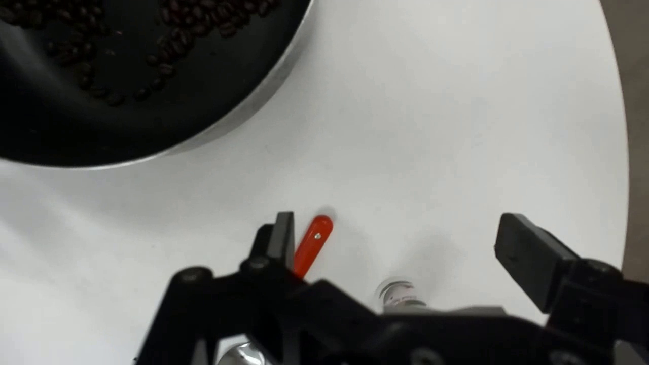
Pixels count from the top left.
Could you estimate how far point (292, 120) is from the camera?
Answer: 29.4 centimeters
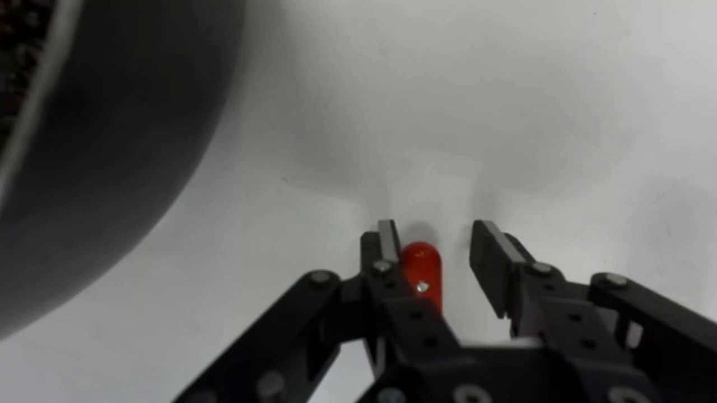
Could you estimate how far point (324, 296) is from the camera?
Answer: 11.0 centimeters
